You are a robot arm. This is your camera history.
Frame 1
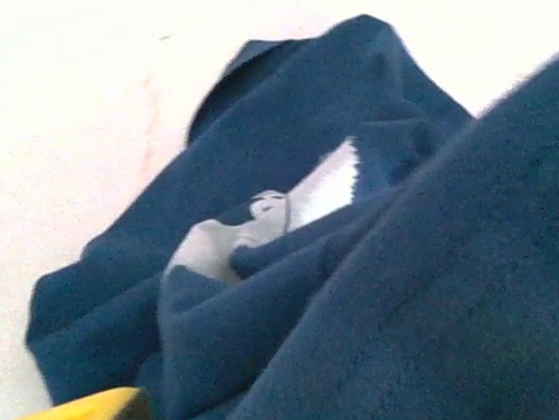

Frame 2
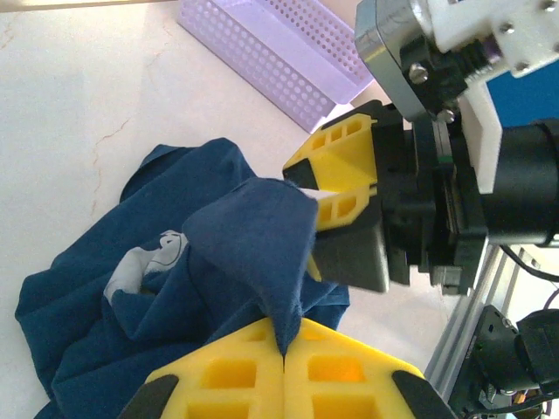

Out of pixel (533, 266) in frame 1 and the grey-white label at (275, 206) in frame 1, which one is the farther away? grey-white label at (275, 206) in frame 1
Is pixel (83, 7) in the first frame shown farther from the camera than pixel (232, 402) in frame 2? yes
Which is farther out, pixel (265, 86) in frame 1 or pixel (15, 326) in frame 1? pixel (265, 86) in frame 1
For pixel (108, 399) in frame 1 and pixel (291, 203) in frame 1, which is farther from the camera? pixel (291, 203) in frame 1
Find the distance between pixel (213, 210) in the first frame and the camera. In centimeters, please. 29.5
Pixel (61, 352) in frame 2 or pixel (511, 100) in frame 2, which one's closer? pixel (61, 352) in frame 2
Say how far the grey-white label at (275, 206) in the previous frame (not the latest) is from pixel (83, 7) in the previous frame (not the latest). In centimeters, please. 23.3
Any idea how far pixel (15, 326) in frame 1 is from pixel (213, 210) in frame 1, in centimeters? 11.7
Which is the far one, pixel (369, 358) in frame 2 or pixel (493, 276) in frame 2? pixel (493, 276) in frame 2
